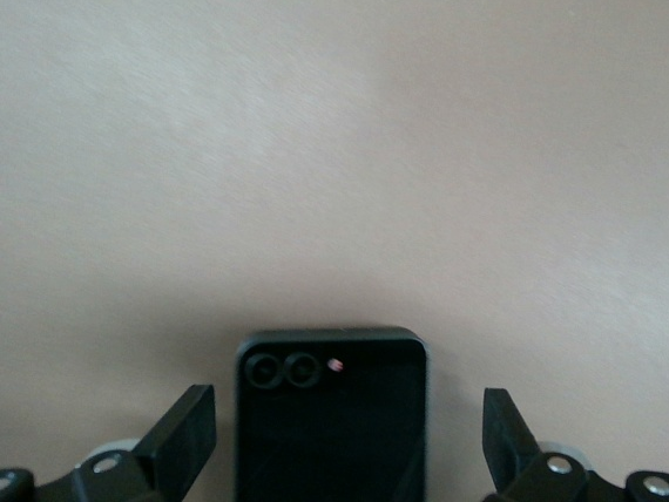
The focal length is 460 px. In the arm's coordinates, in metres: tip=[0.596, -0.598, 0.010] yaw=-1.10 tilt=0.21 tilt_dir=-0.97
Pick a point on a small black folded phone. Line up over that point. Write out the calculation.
Small black folded phone: pixel (333, 421)
Going straight down, the gripper lands at: (350, 397)
Error right in the image ≈ -0.006 m
Error up in the image ≈ -0.006 m
Image right, in the arm's axes = (cos(yaw), sin(yaw)) = (cos(-1.10), sin(-1.10)) = (0.454, -0.891)
Image up, in the arm's axes = (-sin(yaw), cos(yaw)) = (0.891, 0.454)
Move = error right * image right + error up * image up = -0.006 * (0.454, -0.891) + (-0.006) * (0.891, 0.454) = (-0.008, 0.003) m
New position = tip + move = (0.596, -0.598) + (-0.008, 0.003) = (0.588, -0.595) m
Length of the move = sqrt((-0.008)^2 + 0.003^2) = 0.009 m
Lined up before the move (within 0.02 m)? 0.009 < 0.02, so yes
